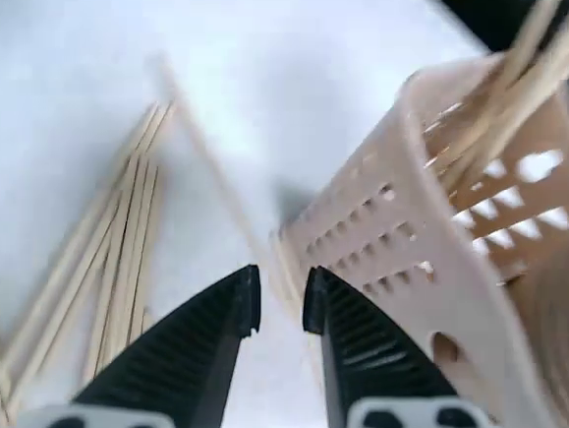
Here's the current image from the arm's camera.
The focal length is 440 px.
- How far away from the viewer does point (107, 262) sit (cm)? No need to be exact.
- Maybe 24 cm.
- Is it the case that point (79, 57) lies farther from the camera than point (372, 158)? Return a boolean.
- True
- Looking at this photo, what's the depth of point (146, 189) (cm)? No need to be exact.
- 26 cm.
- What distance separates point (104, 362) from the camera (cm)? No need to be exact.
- Its depth is about 22 cm.
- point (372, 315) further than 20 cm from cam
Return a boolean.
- False
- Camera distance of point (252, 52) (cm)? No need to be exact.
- Close to 32 cm.
